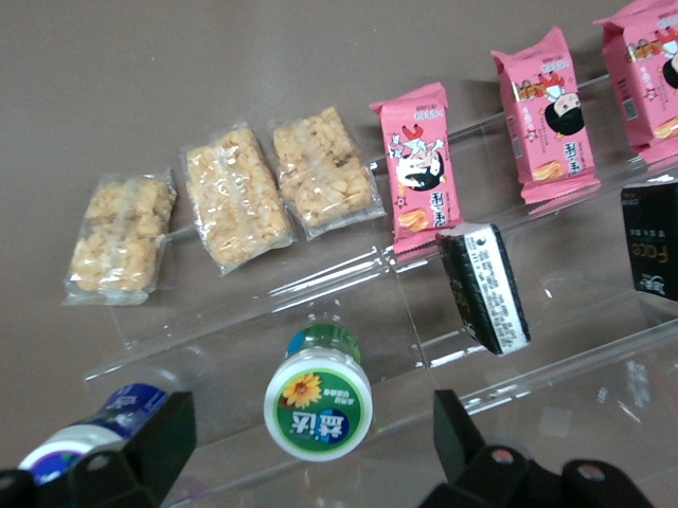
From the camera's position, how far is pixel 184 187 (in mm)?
362

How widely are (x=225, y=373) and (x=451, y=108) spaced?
1.031ft

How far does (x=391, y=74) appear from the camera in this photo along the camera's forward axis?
0.362 metres

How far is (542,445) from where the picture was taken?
1.229ft

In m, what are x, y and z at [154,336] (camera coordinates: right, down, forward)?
(-0.172, 0.074, 0.369)

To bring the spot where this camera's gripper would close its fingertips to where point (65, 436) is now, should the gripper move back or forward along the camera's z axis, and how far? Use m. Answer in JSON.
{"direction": "forward", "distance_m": 0.053}

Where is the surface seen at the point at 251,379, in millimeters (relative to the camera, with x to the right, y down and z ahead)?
(-84, 113, 370)

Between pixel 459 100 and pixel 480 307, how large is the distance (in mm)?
215

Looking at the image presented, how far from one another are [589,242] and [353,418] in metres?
0.289

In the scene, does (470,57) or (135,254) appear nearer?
(135,254)

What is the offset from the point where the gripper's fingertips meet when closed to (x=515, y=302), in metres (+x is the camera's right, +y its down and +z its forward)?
(0.108, -0.026, 0.077)

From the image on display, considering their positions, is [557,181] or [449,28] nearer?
[557,181]

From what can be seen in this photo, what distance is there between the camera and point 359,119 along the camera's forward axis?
14.31 inches

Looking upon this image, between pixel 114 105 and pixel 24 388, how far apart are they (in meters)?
0.271

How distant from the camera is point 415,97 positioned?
1.015 ft

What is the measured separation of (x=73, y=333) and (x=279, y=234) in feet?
0.728

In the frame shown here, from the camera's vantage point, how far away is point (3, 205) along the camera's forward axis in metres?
0.363

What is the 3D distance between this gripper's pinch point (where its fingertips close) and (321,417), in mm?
58

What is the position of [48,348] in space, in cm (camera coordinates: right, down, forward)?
(-27.0, 8.6, 36.9)

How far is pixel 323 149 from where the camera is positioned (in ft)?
1.083

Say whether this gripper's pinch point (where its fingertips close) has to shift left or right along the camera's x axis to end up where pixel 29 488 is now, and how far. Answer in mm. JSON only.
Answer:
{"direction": "left", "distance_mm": 61}

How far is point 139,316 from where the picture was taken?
0.368m

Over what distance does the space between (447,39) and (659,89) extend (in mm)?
169

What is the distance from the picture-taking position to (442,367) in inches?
14.61

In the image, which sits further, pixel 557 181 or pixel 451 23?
pixel 451 23
